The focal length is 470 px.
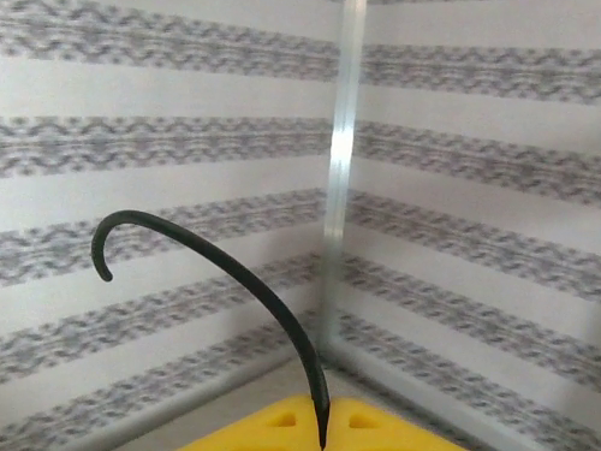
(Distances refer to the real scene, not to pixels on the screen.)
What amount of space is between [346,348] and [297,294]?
0.17 m

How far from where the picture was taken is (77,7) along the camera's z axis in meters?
0.58

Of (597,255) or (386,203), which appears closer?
(597,255)

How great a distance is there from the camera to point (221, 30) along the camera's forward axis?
2.358 feet

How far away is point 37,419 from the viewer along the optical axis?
65.7 centimetres

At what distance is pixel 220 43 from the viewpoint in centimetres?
72.2

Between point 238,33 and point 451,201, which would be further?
point 451,201

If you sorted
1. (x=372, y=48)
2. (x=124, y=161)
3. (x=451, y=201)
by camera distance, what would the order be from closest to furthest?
(x=124, y=161) < (x=451, y=201) < (x=372, y=48)

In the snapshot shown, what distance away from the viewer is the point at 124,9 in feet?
2.02

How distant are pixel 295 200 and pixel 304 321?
280mm

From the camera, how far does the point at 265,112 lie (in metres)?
0.81

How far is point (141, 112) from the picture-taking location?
663 millimetres

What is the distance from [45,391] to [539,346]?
0.74 m

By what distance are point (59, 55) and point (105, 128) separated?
9.7 centimetres

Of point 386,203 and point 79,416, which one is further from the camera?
point 386,203

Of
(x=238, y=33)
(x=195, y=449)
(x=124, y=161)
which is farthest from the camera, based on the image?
(x=238, y=33)

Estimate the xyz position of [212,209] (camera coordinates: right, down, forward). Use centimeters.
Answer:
(-14.4, -2.5, 78.4)

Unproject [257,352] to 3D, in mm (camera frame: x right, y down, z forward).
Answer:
(-85, 256, 941)

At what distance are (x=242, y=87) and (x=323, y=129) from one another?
0.20 metres

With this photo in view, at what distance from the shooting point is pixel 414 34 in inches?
31.55

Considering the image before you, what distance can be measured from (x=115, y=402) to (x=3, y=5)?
556 millimetres

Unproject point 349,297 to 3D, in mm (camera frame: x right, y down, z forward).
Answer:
(104, 154, 1003)

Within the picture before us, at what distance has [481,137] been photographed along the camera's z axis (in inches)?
29.24
